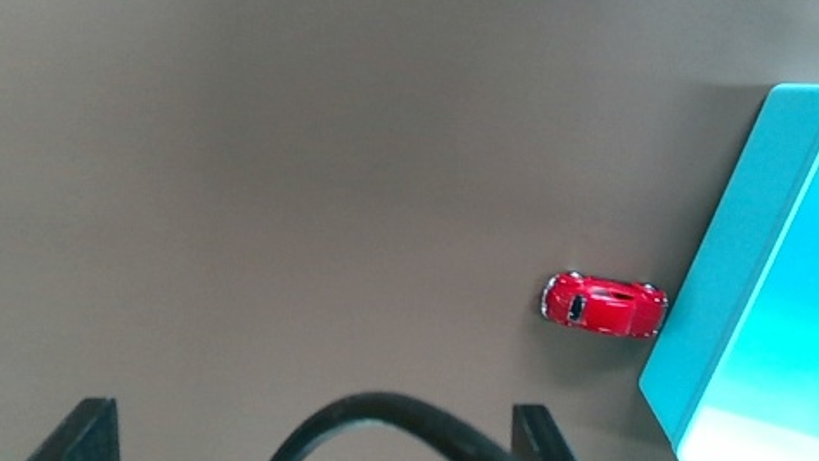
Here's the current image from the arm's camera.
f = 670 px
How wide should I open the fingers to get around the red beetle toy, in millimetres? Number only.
42
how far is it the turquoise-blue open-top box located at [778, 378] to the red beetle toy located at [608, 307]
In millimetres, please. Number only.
192
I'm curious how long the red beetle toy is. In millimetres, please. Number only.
99
